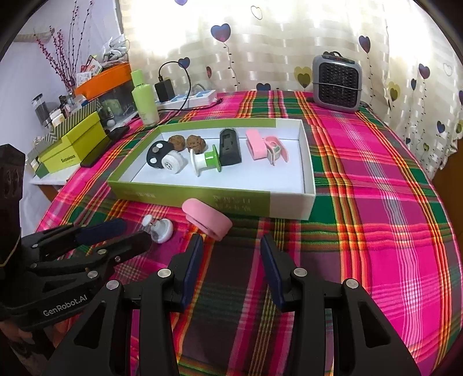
Does the pink clamshell case seen at 207,221 measure more than 4 centimeters in width? no
camera frame: the location of the green box seen at 166,194 relative to the pink clamshell case seen at 207,221, as left/right, up/down, forward/back distances? I need it in centimeters. left 4.6, up 2.2, forward 2.8
